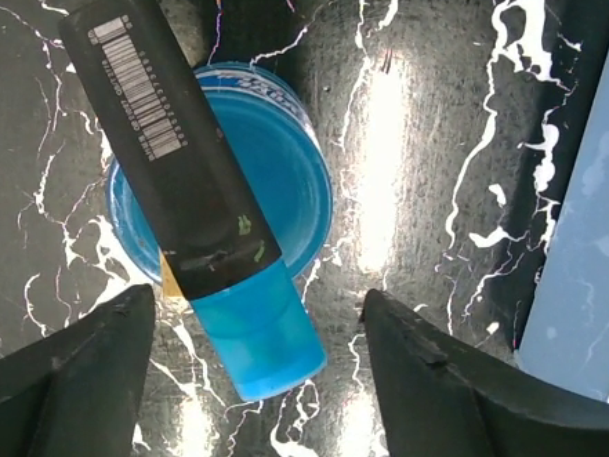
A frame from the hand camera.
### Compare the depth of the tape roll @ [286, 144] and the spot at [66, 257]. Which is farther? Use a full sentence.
Of the tape roll @ [286, 144] and the spot at [66, 257], the one farther from the camera is the spot at [66, 257].

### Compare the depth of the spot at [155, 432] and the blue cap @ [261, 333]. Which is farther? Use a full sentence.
Of the spot at [155, 432] and the blue cap @ [261, 333], the one farther from the camera is the spot at [155, 432].

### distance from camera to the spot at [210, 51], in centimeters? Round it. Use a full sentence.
The range from the camera to the spot at [210, 51] is 20 centimeters.

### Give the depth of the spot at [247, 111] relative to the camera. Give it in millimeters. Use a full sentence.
The distance between the lens and the spot at [247, 111] is 143 millimeters.

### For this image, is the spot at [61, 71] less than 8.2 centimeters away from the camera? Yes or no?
no

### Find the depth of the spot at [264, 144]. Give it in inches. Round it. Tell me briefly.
The spot at [264, 144] sits 6 inches from the camera.

